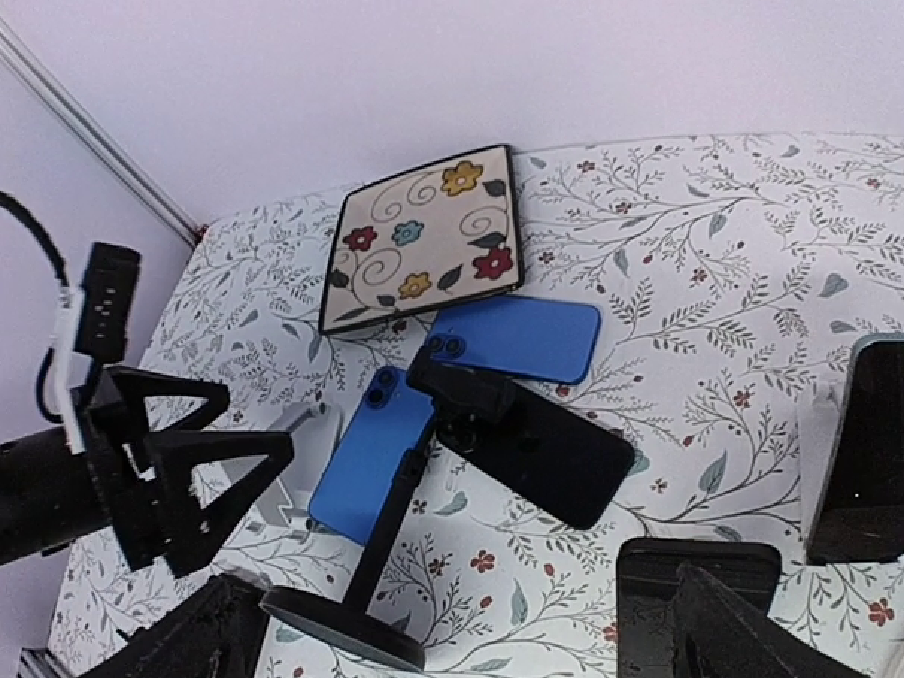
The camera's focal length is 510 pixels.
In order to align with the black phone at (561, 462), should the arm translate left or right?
right
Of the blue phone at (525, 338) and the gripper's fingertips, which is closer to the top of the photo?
the blue phone at (525, 338)
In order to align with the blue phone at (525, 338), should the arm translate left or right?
right
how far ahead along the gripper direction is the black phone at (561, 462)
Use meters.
about 0.218 meters
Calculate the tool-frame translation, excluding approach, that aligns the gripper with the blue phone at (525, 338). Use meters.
0.062 meters to the right, 0.078 meters down
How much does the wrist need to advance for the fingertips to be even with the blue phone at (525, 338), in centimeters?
about 31.3 centimeters
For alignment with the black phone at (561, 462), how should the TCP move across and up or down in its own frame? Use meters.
0.078 meters to the right, 0.131 meters down
